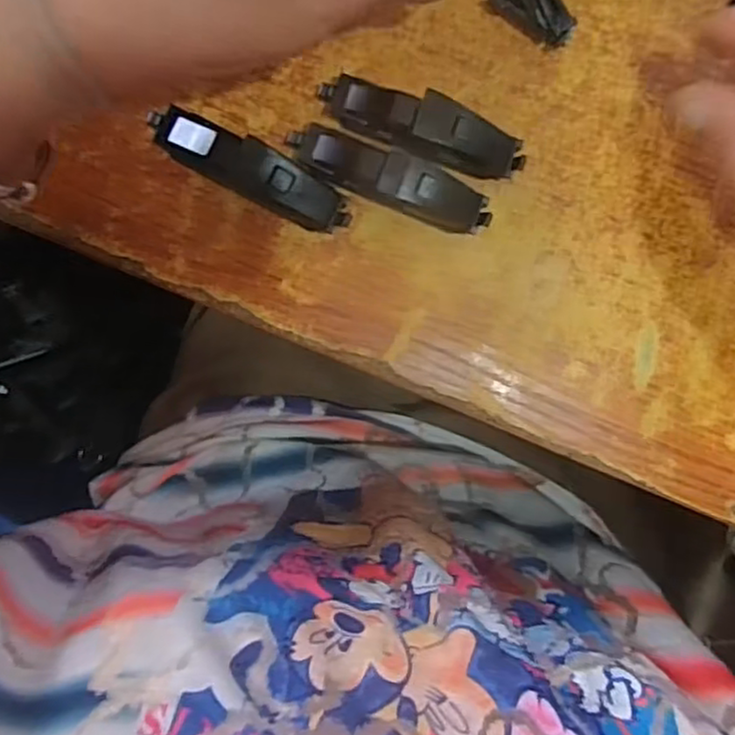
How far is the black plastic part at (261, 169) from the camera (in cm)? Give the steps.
Edge pixels: (149, 118), (349, 221)
Actual span ≈ 8.5 cm
Span in the image = √((349 − 149)² + (221 − 118)²) = 225 px
Focal length ≈ 700 px
Depth = focal length × actual span / span in the image = 700 × 8.5 / 225 = 26.4 cm
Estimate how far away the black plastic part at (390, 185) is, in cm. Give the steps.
Edge pixels: (290, 137), (491, 218)
Actual span ≈ 8.3 cm
Span in the image = √((491 − 290)² + (218 − 137)²) = 217 px
Depth = focal length × actual span / span in the image = 700 × 8.3 / 217 = 26.8 cm
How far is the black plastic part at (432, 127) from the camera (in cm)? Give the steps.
Edge pixels: (321, 85), (523, 162)
Actual span ≈ 8.3 cm
Span in the image = √((523 − 321)² + (162 − 85)²) = 216 px
Depth = focal length × actual span / span in the image = 700 × 8.3 / 216 = 26.9 cm
